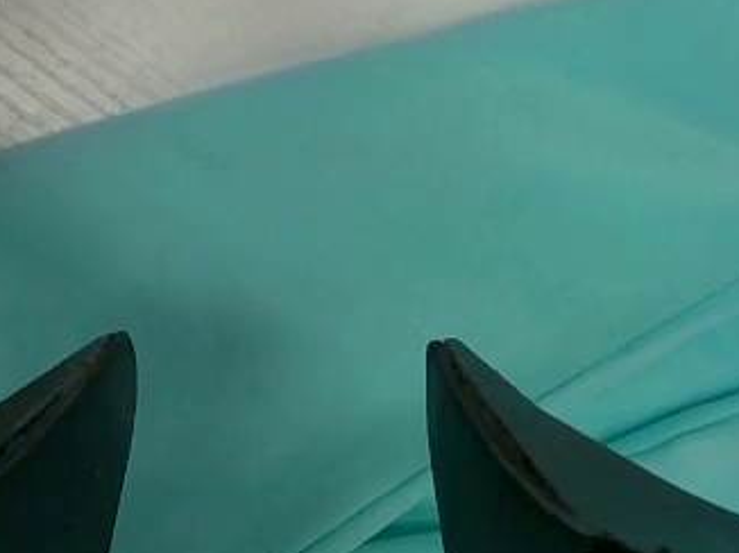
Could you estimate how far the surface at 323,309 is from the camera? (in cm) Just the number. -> 22.7
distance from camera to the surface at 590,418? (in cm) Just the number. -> 26.8
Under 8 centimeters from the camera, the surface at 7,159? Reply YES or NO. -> NO
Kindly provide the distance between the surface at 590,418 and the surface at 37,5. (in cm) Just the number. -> 18.8
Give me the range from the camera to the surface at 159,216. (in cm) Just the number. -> 20.7
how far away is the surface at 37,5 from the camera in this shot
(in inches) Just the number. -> 7.5
